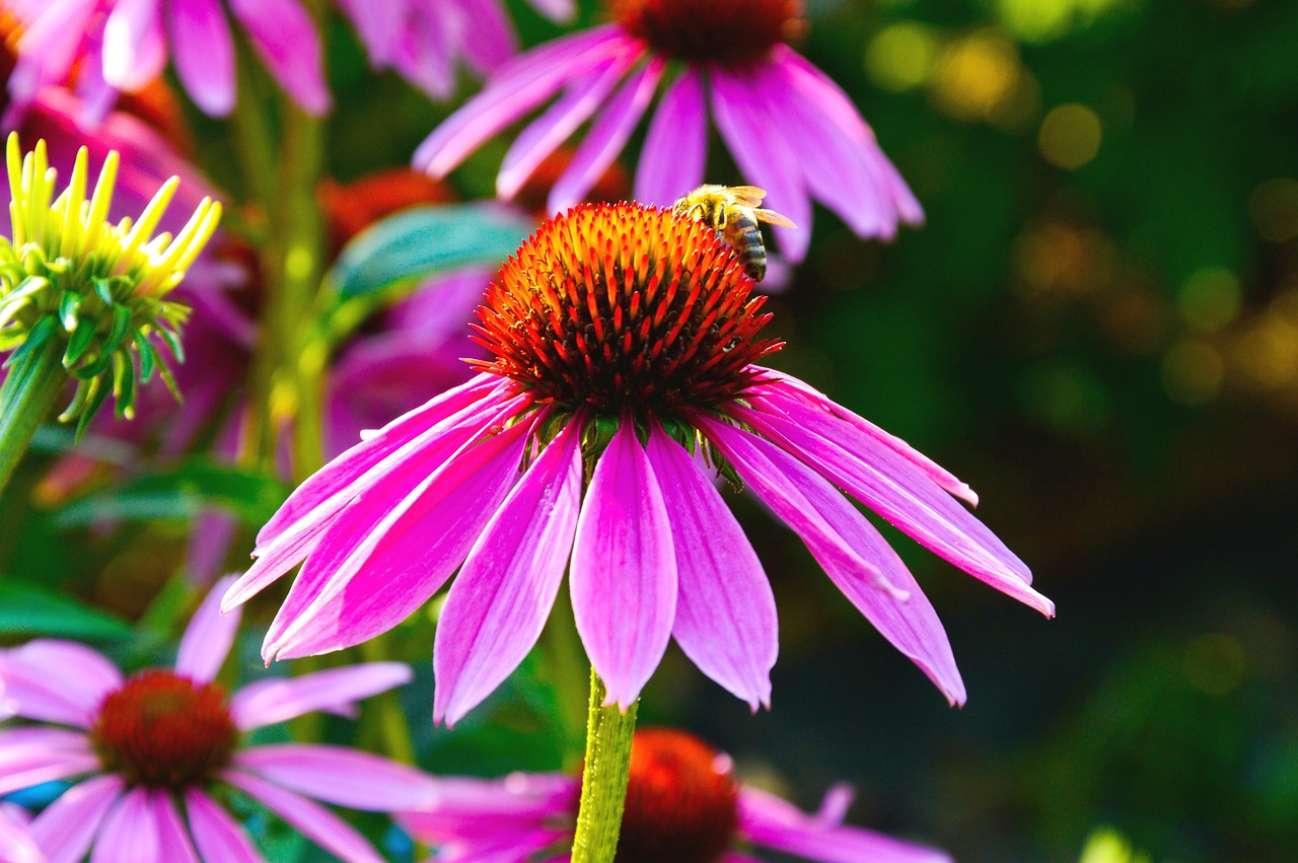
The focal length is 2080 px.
Q: Need to know how much deeper the green leaf located at (182,496) is than the pink coneflower located at (615,483).
A: Around 4.5 inches deeper.
Q: Need to know how much deeper the dark red cone center located at (165,731) is than the drooping pink petal located at (907,504).
A: Around 2.1 inches deeper.
Q: Need to know how much deeper the flower disc floret located at (626,313) is than the pink petal located at (508,581).
A: Around 1.5 inches deeper.
Q: Need to know how much deeper point (614,48) is than point (576,232).
A: Around 5.6 inches deeper.
Q: Quick one: depth of point (568,334)?
A: 10.4 inches.
Q: Depth to point (492,520), please.
A: That's 9.4 inches.
